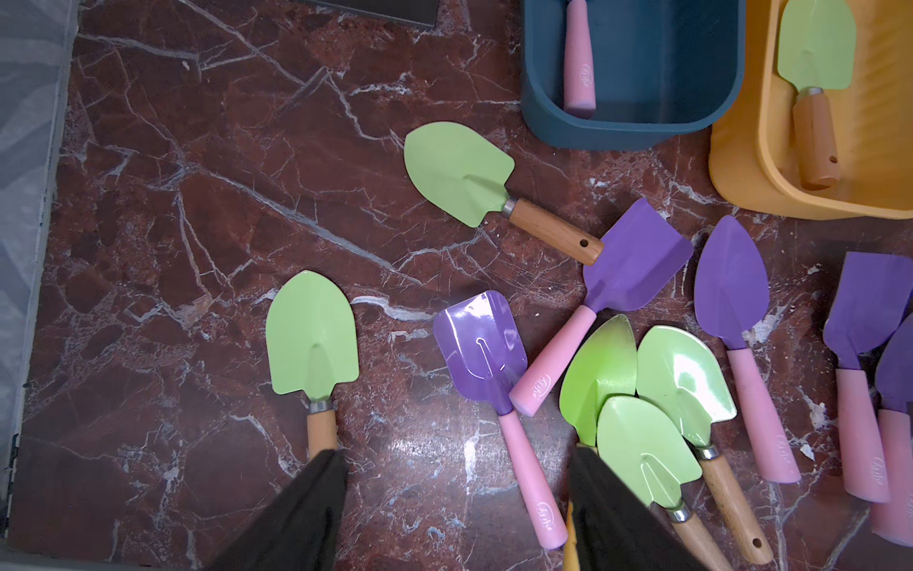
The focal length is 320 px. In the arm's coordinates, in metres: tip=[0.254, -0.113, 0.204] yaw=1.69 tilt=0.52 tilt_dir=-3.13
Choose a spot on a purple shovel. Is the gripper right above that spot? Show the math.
Purple shovel: pixel (477, 336)
Going straight down, the gripper lands at: (441, 358)
Offset right in the image ≈ 0.030 m
Offset up in the image ≈ 0.018 m
Image right, in the arm's axes = (cos(yaw), sin(yaw)) = (cos(1.69), sin(1.69)) = (-0.119, 0.993)
Image up, in the arm's axes = (-sin(yaw), cos(yaw)) = (-0.993, -0.119)
Move = offset right × image right + offset up × image up = 0.030 × (-0.119, 0.993) + 0.018 × (-0.993, -0.119) = (-0.021, 0.028) m
Target = tip + move = (0.254, -0.113) + (-0.021, 0.028) = (0.233, -0.085) m
Distance to move = √((-0.021)² + 0.028²) = 0.035 m
Lined up (within 0.02 m)? 0.035 ≥ 0.02, so no
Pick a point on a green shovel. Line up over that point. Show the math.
Green shovel: pixel (312, 346)
Going straight down, the gripper lands at: (441, 358)
Offset right in the image ≈ -0.113 m
Offset up in the image ≈ 0.008 m
Image right, in the arm's axes = (cos(yaw), sin(yaw)) = (cos(1.69), sin(1.69)) = (-0.119, 0.993)
Image up, in the arm's axes = (-sin(yaw), cos(yaw)) = (-0.993, -0.119)
Move = offset right × image right + offset up × image up = -0.113 × (-0.119, 0.993) + 0.008 × (-0.993, -0.119) = (0.006, -0.113) m
Target = tip + move = (0.254, -0.113) + (0.006, -0.113) = (0.260, -0.226) m
Distance to move = √(0.006² + (-0.113)²) = 0.113 m
Lined up before the move (within 0.02 m)? 0.113 ≥ 0.02, so no
